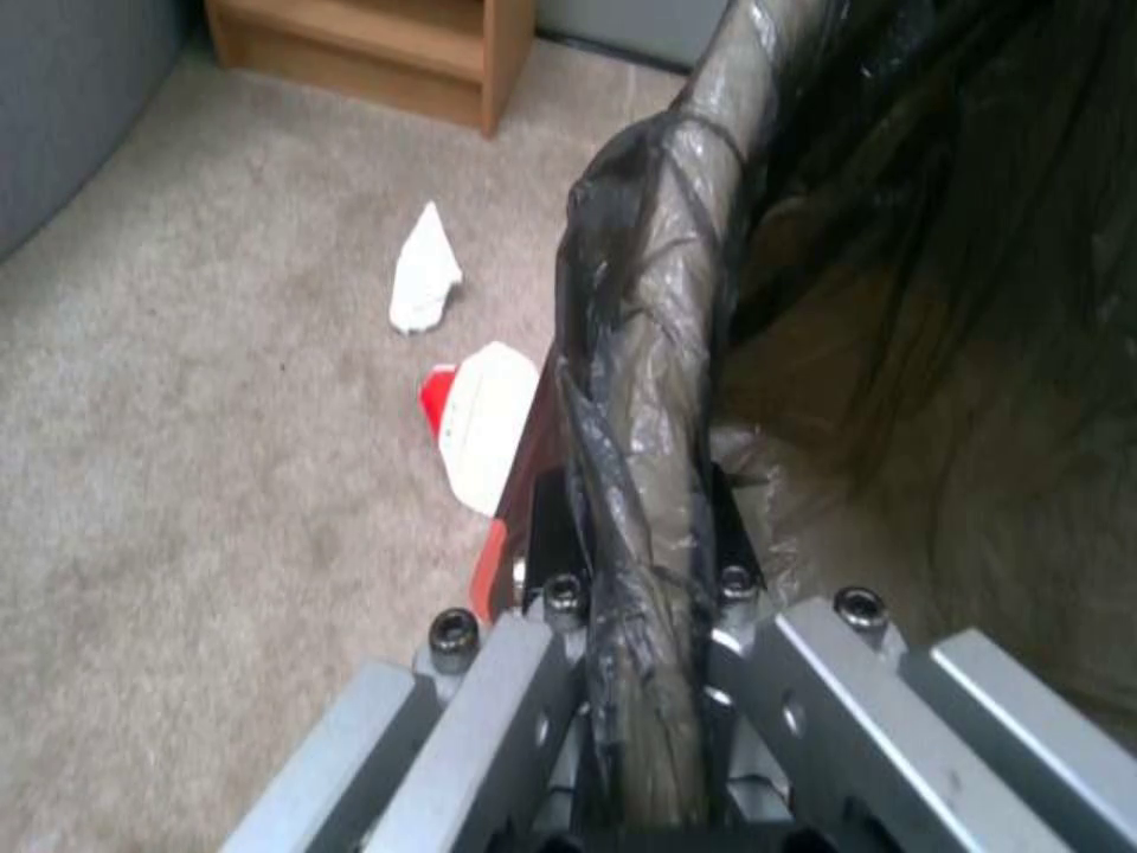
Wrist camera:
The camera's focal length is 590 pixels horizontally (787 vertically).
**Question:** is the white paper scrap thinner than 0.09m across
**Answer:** Yes

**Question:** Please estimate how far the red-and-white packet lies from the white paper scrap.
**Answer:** Roughly 0.186m

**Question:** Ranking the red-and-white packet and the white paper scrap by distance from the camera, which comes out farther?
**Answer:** The white paper scrap

